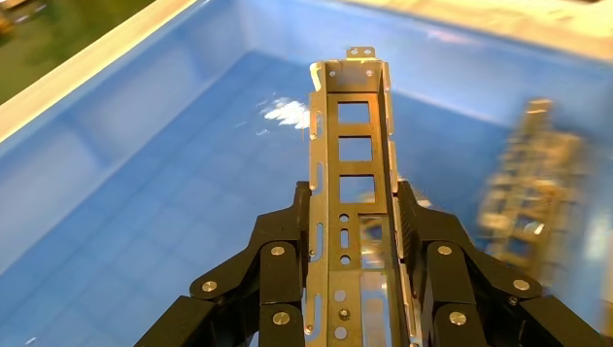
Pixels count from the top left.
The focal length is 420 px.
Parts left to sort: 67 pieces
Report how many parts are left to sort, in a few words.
67 pieces
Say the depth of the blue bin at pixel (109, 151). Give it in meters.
roughly 0.353 m
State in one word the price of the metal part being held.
Unknown
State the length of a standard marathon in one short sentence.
A standard marathon is about 42.2 kilometres long.
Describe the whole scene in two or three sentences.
Black gripper jaws hold a long, narrow metal piece with square, round and slotted holes. Beneath it is a blue container with a pale rim, and more metal pieces lie blurred on the right.
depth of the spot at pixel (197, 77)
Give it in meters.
roughly 0.409 m
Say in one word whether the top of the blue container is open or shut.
Open
